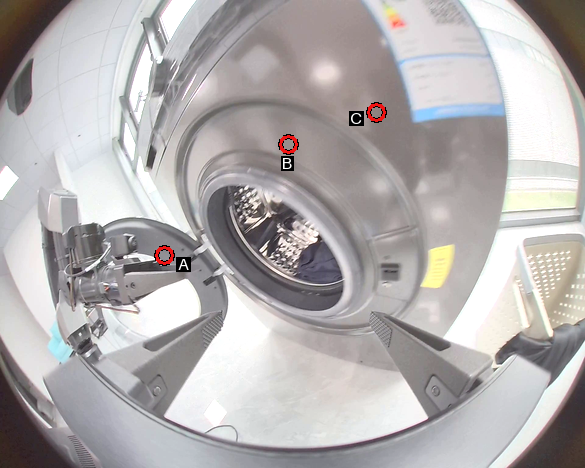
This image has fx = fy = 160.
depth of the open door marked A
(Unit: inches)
12.1 inches
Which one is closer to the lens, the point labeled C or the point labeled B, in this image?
The point labeled C
